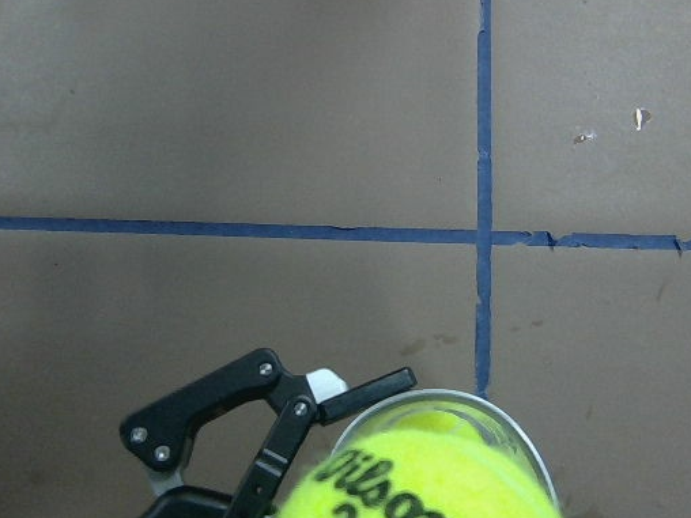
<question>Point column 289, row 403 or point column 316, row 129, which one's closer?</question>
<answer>point column 289, row 403</answer>
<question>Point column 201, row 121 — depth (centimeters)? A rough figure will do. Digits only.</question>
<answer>48</answer>
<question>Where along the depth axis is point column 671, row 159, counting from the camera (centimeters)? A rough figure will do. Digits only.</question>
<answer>43</answer>
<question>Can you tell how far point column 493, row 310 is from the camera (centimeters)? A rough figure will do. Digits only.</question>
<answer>42</answer>
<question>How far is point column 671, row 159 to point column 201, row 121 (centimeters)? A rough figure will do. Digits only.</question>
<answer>34</answer>
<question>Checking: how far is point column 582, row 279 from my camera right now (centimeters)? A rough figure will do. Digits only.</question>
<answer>41</answer>
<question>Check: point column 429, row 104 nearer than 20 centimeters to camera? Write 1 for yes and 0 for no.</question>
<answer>0</answer>
